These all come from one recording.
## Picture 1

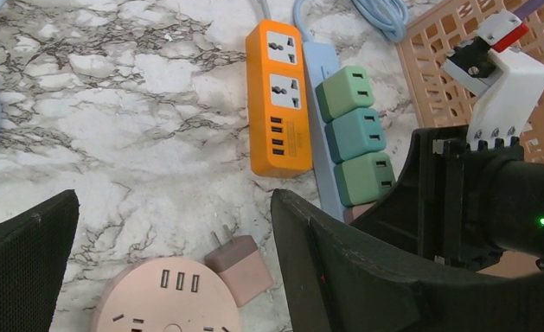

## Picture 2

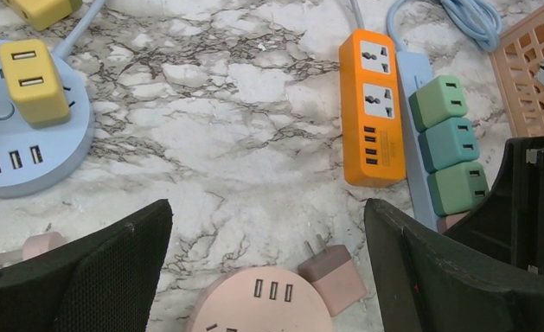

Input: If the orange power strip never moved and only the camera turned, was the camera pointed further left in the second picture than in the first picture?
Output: yes
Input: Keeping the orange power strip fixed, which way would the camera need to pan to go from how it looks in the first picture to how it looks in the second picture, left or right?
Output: left
